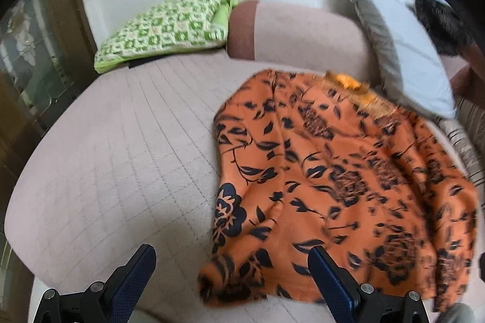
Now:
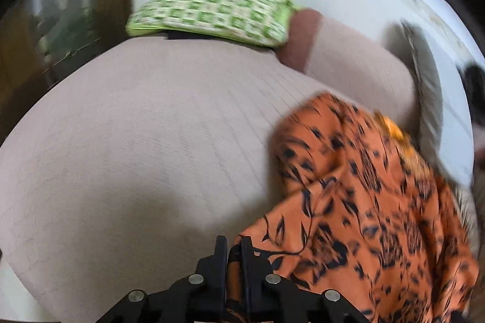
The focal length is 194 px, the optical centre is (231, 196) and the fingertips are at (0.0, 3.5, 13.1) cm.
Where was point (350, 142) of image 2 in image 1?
[280, 103]
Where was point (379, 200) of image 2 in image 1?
[332, 146]
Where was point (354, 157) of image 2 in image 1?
[287, 114]
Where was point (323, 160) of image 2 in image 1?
[256, 125]
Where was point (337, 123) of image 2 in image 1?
[268, 91]
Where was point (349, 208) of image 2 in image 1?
[289, 157]
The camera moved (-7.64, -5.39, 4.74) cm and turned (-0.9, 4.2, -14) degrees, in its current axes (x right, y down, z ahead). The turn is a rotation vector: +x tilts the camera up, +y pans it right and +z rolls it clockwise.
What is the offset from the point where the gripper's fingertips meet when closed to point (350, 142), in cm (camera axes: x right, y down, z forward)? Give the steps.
Match in image 1: (280, 103)
Lens distortion: too large to triangulate
Estimated depth: about 24.1 cm
Right of the camera: about 17.8 cm
Down from the camera: about -8.1 cm
Offset = (right, down, depth) - fingertips = (17.8, -8.1, 24.1) - (0.0, 3.5, 13.1) = (17.8, -11.6, 11.0) cm
Would closing now pinch that exact spot? no
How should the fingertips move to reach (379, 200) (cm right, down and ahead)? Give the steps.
Match in image 1: (332, 146)
Lens distortion: too large to triangulate
Estimated depth: about 23.3 cm
Right of the camera: about 22.6 cm
Down from the camera: about 0.7 cm
Offset = (right, down, depth) - fingertips = (22.6, 0.7, 23.3) - (0.0, 3.5, 13.1) = (22.6, -2.8, 10.2) cm
Would closing now pinch that exact spot? no
